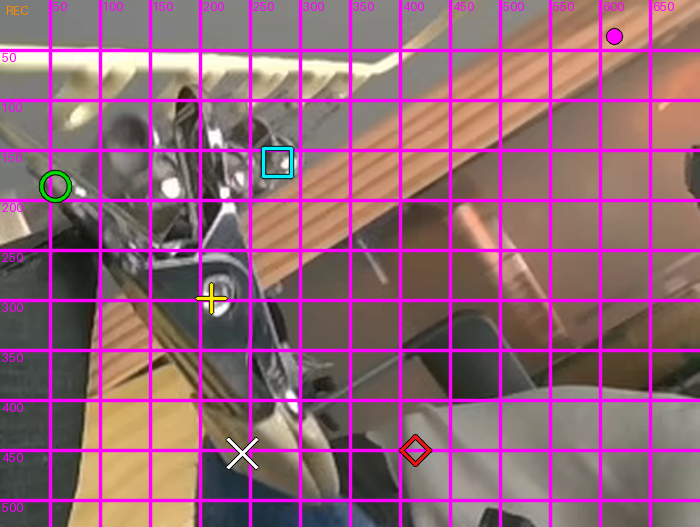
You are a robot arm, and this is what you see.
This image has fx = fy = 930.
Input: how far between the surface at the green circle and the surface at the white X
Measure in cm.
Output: 3.8
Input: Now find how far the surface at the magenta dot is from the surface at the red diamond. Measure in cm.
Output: 68.3
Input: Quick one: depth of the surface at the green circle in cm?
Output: 10.0
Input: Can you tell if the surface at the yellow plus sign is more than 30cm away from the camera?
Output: No.
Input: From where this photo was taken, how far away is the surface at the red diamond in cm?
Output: 107.5
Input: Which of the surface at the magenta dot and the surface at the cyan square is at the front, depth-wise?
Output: surface at the cyan square
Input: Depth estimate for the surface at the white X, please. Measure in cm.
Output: 11.3
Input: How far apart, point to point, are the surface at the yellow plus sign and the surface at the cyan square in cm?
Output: 2.7
